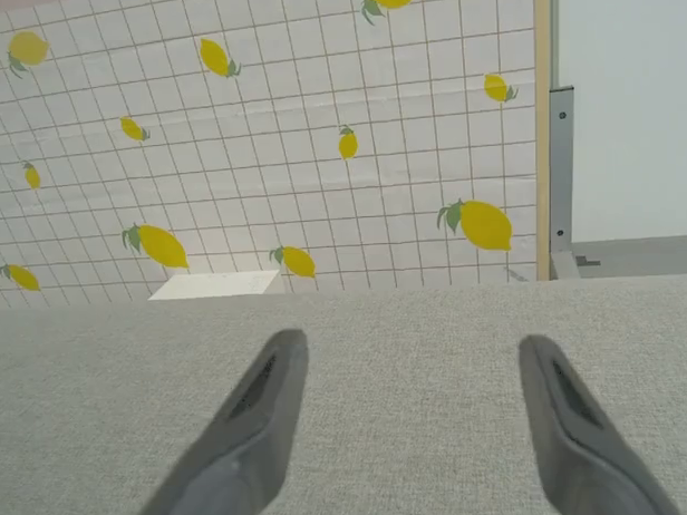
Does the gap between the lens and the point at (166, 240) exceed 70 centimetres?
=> yes
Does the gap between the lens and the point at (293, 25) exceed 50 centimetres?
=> yes
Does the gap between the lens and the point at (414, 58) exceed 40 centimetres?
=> yes
